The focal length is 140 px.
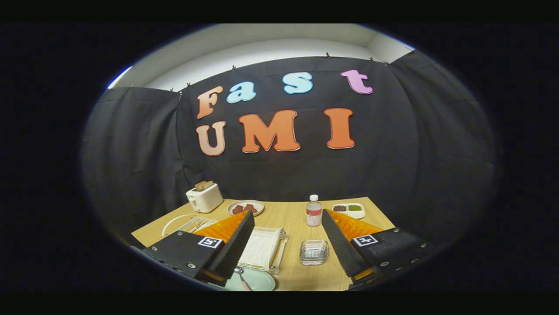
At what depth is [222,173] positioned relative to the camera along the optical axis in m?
0.988

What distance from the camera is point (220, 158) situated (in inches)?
37.83

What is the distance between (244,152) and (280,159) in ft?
0.811

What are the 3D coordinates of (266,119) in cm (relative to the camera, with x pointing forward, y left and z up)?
(82.7, 10.6, 30.3)

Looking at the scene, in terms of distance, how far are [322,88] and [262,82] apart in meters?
0.373

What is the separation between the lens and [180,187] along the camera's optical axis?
3.288 ft

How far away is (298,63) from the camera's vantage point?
0.688 metres

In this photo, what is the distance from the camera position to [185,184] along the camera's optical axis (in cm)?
104.8

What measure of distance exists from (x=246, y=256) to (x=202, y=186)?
20.17 inches

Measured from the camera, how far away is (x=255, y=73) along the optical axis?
2.481 ft

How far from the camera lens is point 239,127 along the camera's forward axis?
0.873 metres

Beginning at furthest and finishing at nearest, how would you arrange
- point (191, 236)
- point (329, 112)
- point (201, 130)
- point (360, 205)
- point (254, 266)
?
point (201, 130), point (329, 112), point (360, 205), point (254, 266), point (191, 236)

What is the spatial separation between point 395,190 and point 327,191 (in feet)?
1.578

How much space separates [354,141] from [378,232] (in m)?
0.789

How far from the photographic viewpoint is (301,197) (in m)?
0.893

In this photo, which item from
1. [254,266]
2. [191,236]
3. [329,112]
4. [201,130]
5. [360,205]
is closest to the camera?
[191,236]

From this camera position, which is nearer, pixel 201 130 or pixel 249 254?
pixel 249 254

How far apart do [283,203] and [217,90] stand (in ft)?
3.254

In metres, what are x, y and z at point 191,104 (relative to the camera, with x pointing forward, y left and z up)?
(0.911, 0.766, 0.560)

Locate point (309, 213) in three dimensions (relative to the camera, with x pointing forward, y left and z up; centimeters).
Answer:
(48.6, -9.3, -20.8)

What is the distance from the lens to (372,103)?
0.665 metres

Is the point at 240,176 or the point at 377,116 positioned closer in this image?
the point at 377,116

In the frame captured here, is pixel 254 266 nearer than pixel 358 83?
Yes
